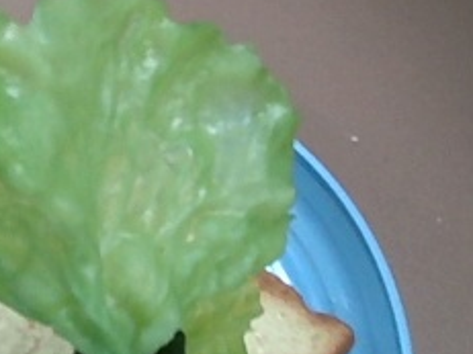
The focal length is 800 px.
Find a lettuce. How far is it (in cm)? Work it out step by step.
Pixel: (89, 160)
Edges: (26, 314), (207, 24)
Apparent span = sqrt((207 - 26)^2 + (314 - 24)^2) = 342 px
Actual span: about 6.7 cm
Depth = focal length * actual span / apparent span = 800 * 6.7 / 342 = 15.7 cm
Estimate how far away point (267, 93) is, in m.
0.160
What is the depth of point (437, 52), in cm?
33.7
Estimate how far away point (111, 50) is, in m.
0.159
